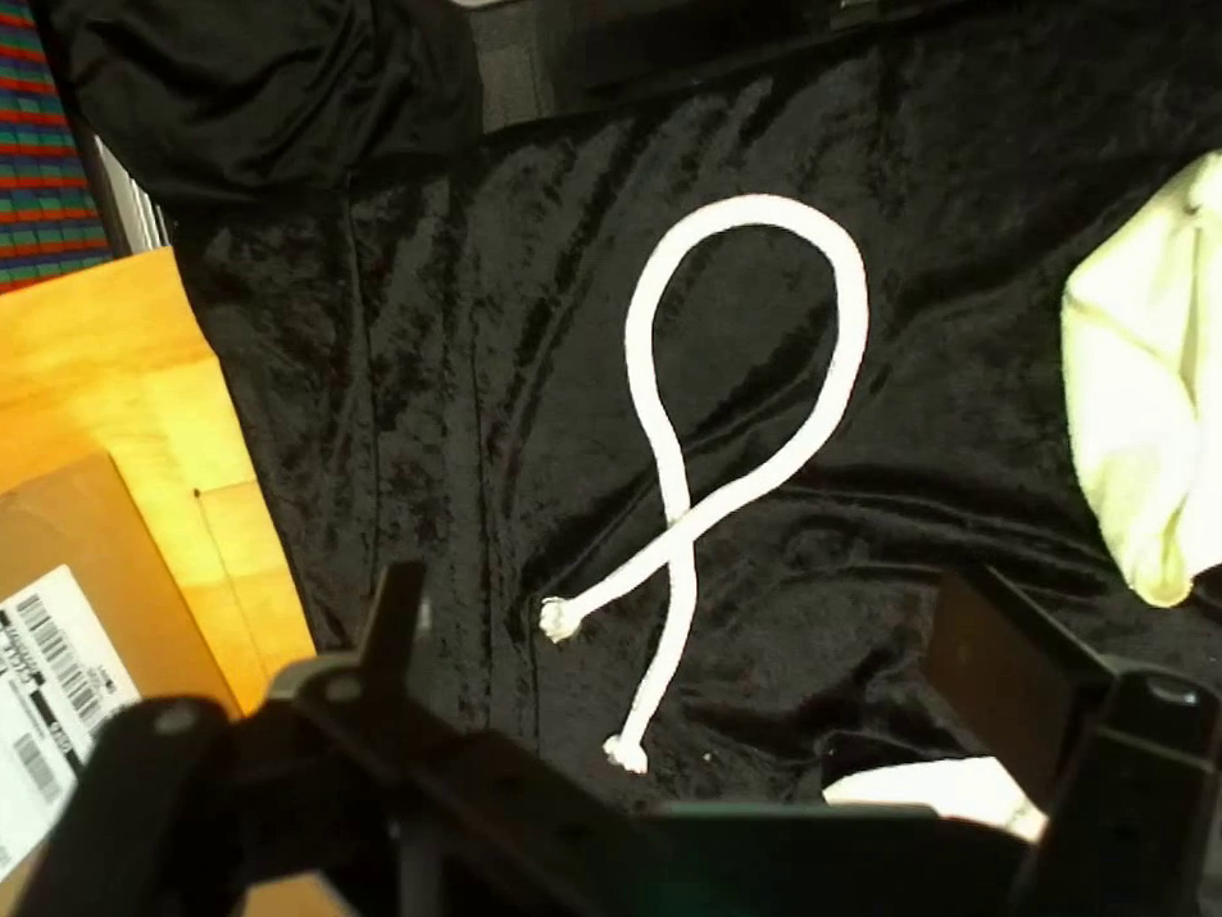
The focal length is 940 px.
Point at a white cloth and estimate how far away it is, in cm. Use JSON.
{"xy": [1196, 296], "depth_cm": 42.4}
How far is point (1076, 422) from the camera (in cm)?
46.5
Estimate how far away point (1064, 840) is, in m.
0.08
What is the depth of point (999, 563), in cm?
49.6
